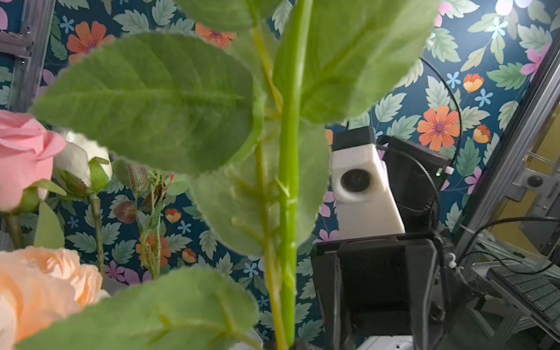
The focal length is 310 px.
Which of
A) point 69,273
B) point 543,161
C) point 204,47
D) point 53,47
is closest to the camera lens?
point 204,47

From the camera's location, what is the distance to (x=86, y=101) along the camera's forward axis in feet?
0.226

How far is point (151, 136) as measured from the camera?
0.239 feet

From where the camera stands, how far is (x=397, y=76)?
79mm

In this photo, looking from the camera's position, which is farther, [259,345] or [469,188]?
[469,188]

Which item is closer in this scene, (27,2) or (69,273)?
(69,273)

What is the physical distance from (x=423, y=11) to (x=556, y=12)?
2.499 feet

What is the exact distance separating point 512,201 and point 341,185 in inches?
25.01

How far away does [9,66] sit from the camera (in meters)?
0.679

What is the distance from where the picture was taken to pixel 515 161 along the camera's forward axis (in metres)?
0.628

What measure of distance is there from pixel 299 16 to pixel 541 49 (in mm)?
769

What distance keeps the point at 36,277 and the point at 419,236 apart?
225 millimetres

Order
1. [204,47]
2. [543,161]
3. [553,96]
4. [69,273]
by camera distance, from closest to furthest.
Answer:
1. [204,47]
2. [69,273]
3. [553,96]
4. [543,161]

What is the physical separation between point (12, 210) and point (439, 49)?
699 mm

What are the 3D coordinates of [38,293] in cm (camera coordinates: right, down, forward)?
(-8.8, 4.0, 11.6)

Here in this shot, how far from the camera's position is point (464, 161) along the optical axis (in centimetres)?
66.9

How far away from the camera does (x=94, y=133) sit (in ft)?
0.230

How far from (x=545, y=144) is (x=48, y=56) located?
3.667ft

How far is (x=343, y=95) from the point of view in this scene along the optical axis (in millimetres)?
77

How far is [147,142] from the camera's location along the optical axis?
0.239 feet

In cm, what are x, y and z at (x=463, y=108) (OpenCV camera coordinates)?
(38.8, -13.2, 64.3)

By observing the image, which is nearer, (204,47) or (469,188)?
(204,47)

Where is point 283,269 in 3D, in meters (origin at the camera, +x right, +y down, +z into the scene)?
(0.001, 0.024, 0.083)
